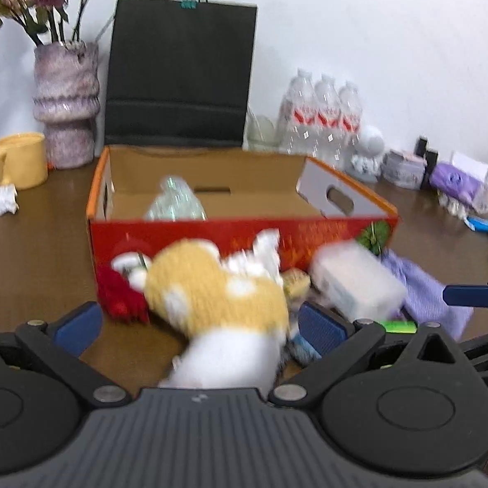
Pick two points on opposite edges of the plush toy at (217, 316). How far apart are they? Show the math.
Physical size ≈ 9.2 cm
Endpoints: (152, 310), (288, 323)
Apparent size = √((288 − 152)² + (323 − 310)²) = 137 px
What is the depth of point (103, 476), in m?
0.036
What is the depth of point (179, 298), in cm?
19.1
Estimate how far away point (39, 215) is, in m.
0.379
